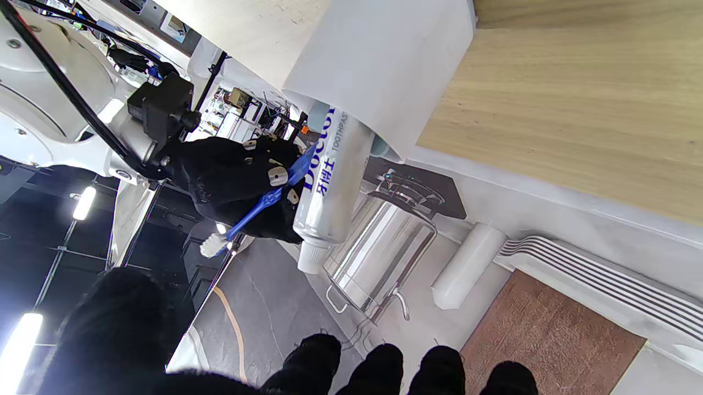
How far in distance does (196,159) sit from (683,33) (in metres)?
0.328

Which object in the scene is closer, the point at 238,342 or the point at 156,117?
the point at 156,117

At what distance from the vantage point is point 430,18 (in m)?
0.176

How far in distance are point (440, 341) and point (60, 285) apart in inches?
158.58

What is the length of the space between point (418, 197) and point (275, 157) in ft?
1.486

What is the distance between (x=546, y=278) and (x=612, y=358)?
11.4cm

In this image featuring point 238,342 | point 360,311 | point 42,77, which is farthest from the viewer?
point 238,342

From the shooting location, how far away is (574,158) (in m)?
0.326

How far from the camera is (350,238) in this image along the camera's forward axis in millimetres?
789

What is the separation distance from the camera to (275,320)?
2.751ft

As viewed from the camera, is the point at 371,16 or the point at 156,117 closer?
the point at 371,16

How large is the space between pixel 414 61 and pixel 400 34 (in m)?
0.017

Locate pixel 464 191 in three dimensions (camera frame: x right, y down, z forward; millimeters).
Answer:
(239, -35, 593)

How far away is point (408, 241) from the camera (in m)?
0.651

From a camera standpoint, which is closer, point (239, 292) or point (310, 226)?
point (310, 226)

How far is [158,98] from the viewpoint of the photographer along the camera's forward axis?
0.218 meters

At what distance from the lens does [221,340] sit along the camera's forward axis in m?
0.988

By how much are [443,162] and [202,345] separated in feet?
3.325

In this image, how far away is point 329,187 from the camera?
0.579 ft

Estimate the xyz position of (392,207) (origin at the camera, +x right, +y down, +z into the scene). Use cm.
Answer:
(11.8, -0.5, 72.4)

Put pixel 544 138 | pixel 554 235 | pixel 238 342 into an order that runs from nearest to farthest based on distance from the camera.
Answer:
pixel 544 138, pixel 554 235, pixel 238 342

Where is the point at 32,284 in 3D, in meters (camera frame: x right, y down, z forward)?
(-3.063, 0.740, 2.892)

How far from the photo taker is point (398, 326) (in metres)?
0.579
